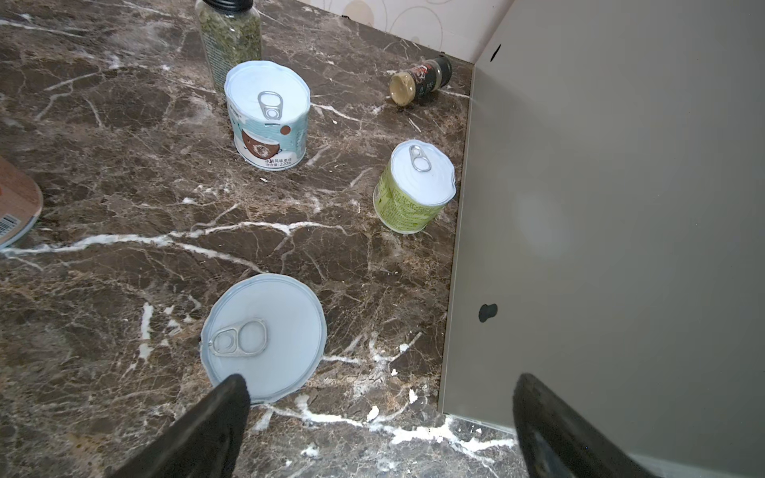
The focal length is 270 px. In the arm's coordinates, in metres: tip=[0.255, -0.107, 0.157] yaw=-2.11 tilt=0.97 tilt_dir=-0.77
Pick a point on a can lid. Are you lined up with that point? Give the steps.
Can lid: pixel (262, 337)
Spot straight below the gripper: (317, 390)
Offset right in the image: about -0.046 m
Offset up in the image: about 0.028 m
Image right, in the arm's axes = (cos(yaw), sin(yaw)) = (cos(-2.11), sin(-2.11)) = (-0.513, -0.858)
Image up, in the arm's axes = (-sin(yaw), cos(yaw)) = (0.858, -0.513)
Move = offset right * image right + offset up * image up = -0.046 * (-0.513, -0.858) + 0.028 * (0.858, -0.513) = (0.048, 0.025) m
Goal = tip + move = (0.255, -0.107) + (0.048, 0.025) = (0.303, -0.082) m
Distance to move = sqrt(0.048^2 + 0.025^2) = 0.054 m
Lined up (within 0.02 m)? 0.054 >= 0.02, so no
